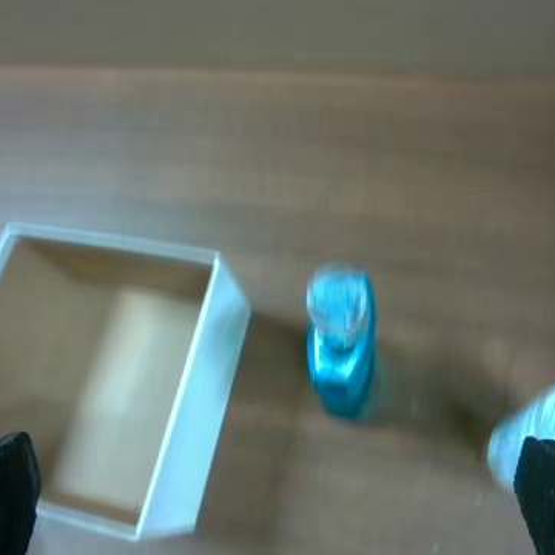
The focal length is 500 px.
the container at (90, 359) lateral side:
left
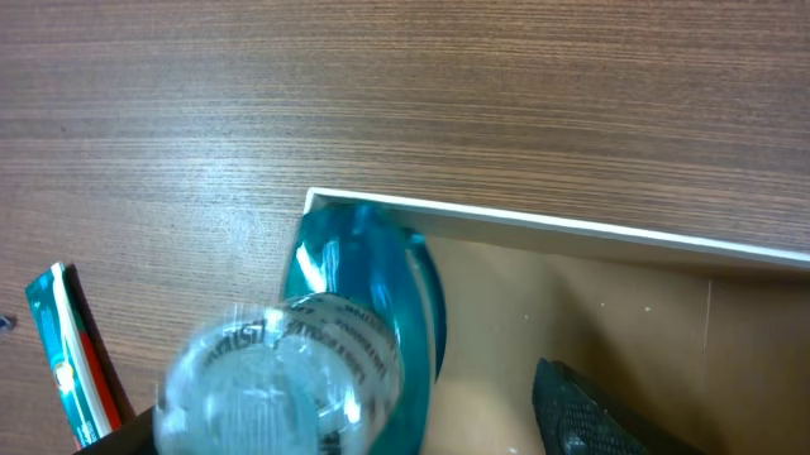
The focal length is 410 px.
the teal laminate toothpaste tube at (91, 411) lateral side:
left
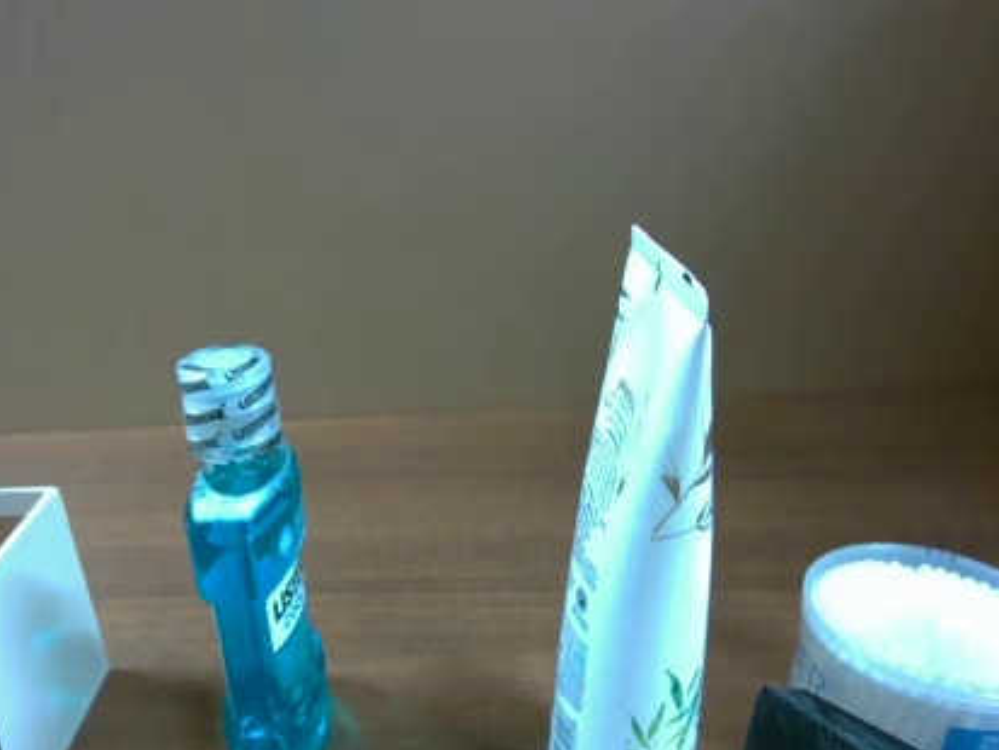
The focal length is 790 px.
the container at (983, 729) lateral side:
right
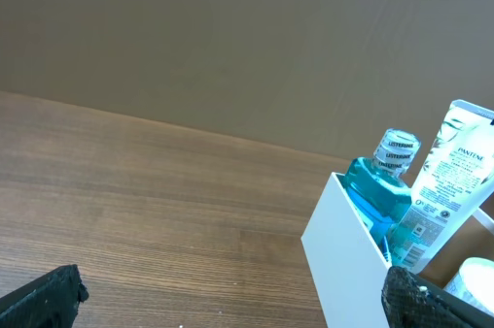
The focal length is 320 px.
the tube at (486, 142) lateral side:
right
